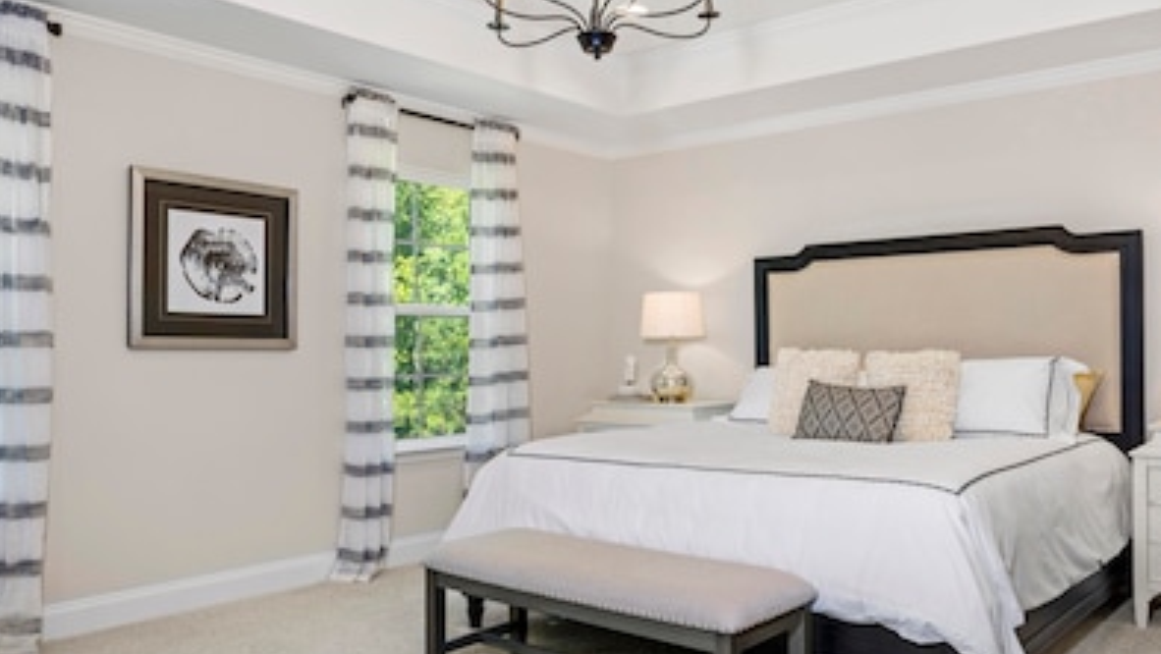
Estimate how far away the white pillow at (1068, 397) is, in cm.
426.2
